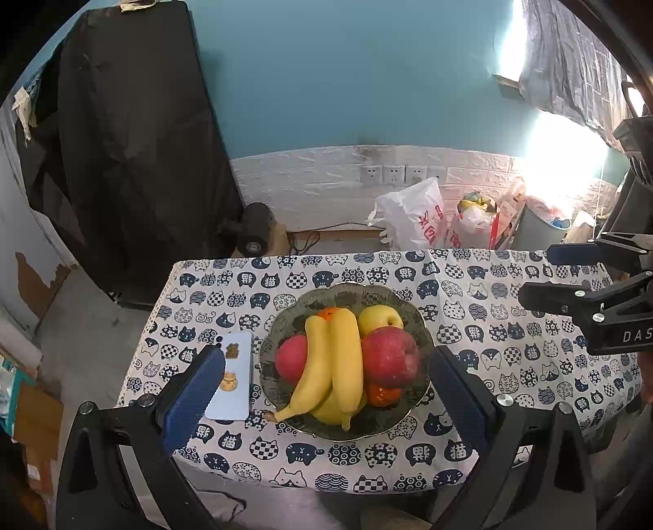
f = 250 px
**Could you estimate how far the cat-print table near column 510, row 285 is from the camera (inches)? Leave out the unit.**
15.6

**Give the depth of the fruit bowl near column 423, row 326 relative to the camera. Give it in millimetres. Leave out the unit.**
329

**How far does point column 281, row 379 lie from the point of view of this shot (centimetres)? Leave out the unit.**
34.0

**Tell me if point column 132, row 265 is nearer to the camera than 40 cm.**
no

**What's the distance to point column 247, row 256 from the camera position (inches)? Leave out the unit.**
36.4

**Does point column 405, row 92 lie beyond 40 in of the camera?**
no

